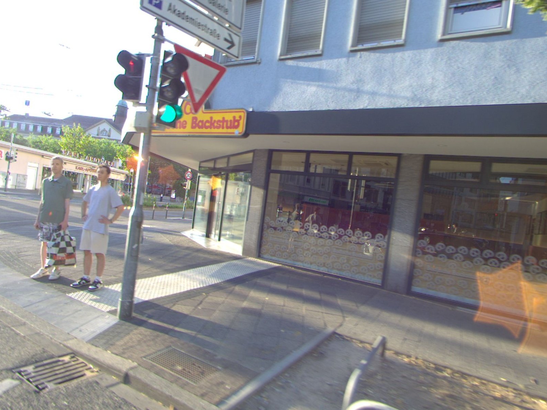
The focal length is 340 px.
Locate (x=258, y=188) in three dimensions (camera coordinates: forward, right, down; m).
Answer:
(8.52, -0.37, -0.40)

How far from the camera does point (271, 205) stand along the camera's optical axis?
880 cm

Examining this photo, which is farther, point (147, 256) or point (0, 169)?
point (0, 169)

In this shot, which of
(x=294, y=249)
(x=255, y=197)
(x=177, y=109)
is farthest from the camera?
(x=255, y=197)

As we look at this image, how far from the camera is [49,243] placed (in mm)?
4978

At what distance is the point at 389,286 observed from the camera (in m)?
6.87

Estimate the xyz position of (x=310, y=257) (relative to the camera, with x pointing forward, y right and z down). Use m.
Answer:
(7.82, 0.86, 1.18)

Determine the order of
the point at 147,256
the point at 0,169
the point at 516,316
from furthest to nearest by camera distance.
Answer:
1. the point at 0,169
2. the point at 147,256
3. the point at 516,316

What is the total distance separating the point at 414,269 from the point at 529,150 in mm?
2695

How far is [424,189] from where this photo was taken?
6698 millimetres

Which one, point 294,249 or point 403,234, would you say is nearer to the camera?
point 403,234

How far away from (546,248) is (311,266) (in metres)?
6.80

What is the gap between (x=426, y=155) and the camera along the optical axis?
668 cm

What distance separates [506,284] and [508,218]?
34.6 ft

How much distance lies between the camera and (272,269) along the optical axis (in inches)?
293

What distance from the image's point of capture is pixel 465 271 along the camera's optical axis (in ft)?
20.8

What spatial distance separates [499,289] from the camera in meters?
6.09

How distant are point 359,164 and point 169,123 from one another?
8144mm

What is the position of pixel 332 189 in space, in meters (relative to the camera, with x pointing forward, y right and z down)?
(12.83, 2.24, -0.55)

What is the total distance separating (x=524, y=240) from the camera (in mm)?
14217

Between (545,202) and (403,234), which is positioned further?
(545,202)

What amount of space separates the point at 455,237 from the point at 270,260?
36.3ft

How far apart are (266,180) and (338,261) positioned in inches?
102
